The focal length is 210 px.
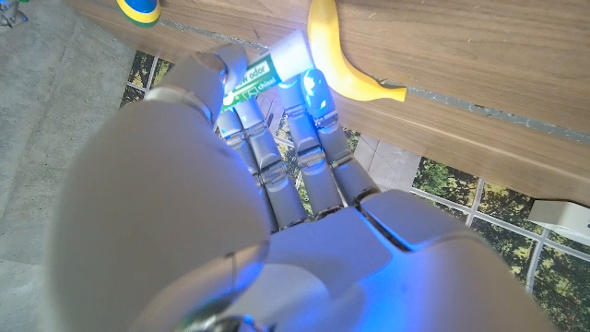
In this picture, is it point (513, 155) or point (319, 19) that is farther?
point (513, 155)

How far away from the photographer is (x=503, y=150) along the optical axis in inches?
12.24

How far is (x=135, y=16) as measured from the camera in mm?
314

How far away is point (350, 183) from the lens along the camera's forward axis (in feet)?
0.394

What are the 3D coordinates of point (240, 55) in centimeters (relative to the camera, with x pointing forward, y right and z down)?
(11.0, -2.7, -5.7)

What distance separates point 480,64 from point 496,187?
1.312 ft

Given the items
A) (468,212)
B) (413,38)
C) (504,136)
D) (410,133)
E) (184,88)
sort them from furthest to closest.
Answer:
(468,212)
(410,133)
(504,136)
(413,38)
(184,88)

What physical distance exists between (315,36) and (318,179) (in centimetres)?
15.9

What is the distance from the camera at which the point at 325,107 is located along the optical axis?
0.129m

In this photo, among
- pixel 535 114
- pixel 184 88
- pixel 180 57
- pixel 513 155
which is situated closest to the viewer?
pixel 184 88

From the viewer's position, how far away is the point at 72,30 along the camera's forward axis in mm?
687

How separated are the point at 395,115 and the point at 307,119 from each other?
0.949 ft

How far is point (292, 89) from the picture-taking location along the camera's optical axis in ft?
0.447

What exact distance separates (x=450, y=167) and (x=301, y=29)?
1.482ft

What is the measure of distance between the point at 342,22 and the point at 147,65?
0.922 m

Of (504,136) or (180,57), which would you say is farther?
(180,57)

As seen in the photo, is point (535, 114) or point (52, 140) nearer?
point (535, 114)

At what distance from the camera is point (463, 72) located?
207mm

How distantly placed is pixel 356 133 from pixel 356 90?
28.3 cm

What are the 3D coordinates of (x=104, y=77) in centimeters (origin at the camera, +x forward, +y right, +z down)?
(80.2, -72.2, -33.5)

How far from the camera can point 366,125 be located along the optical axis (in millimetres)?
470

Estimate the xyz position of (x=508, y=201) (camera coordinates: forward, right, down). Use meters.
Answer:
(0.443, 0.468, 0.060)

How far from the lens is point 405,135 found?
0.424m
